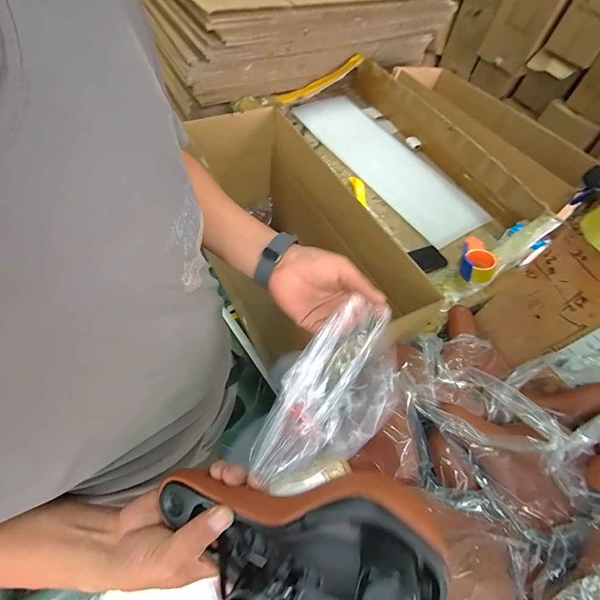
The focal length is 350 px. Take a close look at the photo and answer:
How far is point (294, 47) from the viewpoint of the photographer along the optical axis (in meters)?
1.147

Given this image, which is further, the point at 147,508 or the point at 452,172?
the point at 452,172

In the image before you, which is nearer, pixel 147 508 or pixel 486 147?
pixel 147 508

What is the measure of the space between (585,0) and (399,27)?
126.7 cm

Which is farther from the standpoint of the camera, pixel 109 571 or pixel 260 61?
pixel 260 61

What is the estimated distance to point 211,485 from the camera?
318 mm

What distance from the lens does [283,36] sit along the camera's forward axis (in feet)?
3.693

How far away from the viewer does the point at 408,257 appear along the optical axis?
81.9cm

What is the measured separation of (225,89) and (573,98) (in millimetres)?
2089

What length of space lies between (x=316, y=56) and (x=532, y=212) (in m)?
0.928

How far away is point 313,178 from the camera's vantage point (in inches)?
40.65

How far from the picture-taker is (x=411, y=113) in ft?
4.098

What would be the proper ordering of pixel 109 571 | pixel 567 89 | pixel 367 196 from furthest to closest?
pixel 567 89 > pixel 367 196 > pixel 109 571

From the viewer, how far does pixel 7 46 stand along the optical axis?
15.4 centimetres

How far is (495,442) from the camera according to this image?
0.598 metres

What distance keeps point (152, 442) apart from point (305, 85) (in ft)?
4.669

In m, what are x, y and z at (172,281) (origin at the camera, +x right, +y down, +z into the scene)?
(-0.103, -0.015, 0.281)

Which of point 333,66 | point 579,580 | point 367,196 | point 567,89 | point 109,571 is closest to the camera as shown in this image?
point 109,571

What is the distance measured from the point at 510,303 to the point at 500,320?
0.167ft

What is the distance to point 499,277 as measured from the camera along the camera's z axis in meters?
0.983

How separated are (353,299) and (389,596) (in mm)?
242

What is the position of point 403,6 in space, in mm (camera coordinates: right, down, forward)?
(368, -1047, 1243)

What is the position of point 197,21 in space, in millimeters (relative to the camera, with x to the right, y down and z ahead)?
(-291, -795, 993)
